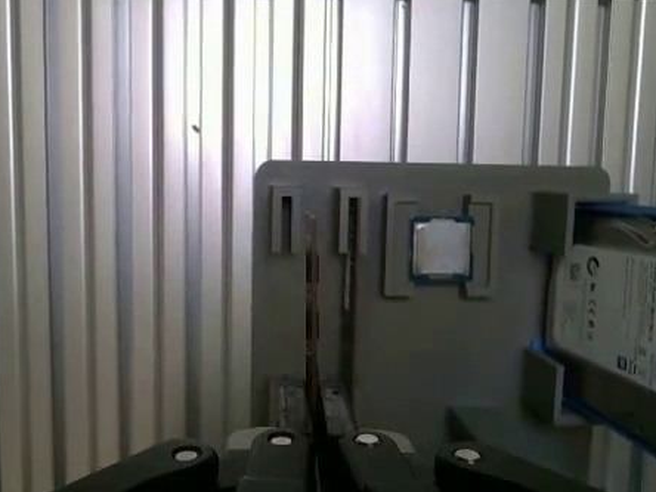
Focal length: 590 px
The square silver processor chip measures 3.3 cm across.
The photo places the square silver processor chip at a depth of 32.2 cm.
